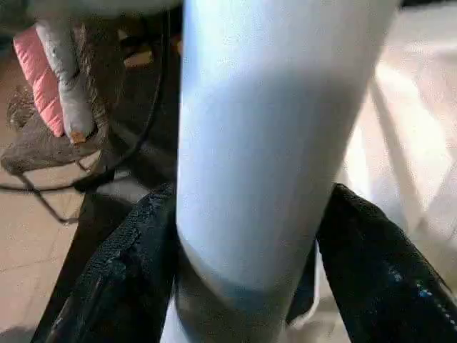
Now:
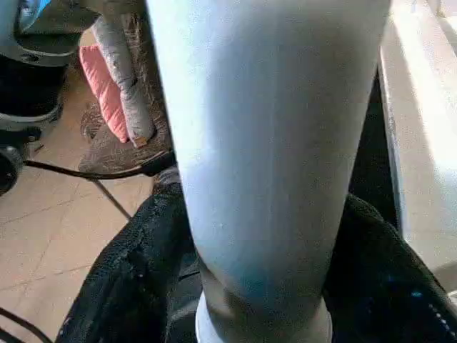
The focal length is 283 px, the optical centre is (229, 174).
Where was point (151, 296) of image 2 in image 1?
on the gripper
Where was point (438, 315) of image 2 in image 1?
on the gripper
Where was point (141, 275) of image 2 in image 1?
on the gripper
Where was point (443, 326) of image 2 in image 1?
on the gripper
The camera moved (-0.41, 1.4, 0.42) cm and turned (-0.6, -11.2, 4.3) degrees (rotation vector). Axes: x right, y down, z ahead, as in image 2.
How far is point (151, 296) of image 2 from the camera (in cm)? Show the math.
In image 1: it moves with the camera, so can't triangulate
Estimated depth ≈ 6.3 cm
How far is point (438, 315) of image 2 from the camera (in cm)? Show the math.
In image 1: it moves with the camera, so can't triangulate
Estimated depth ≈ 5.3 cm
